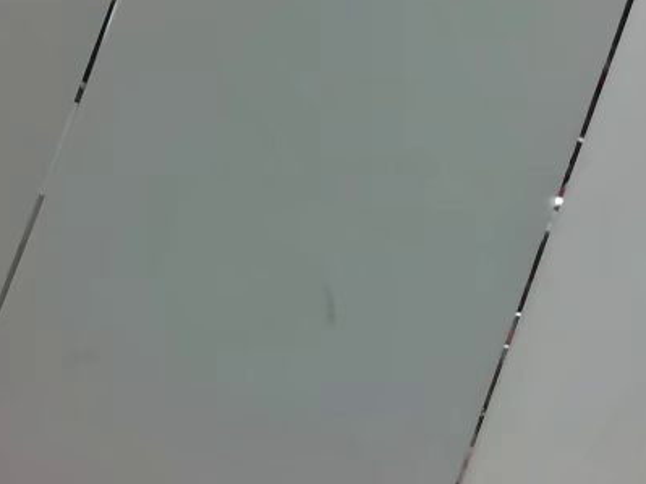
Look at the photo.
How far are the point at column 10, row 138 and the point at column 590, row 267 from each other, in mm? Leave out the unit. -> 453
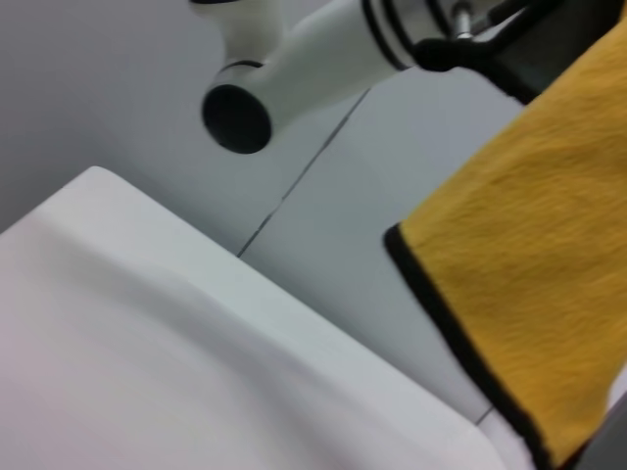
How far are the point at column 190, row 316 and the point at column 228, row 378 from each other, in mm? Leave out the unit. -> 72
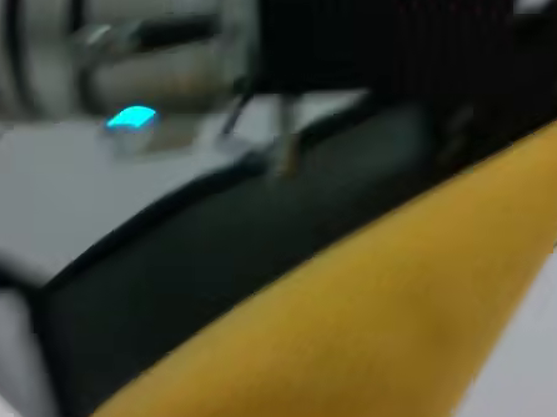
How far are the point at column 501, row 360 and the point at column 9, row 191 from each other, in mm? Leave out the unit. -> 467
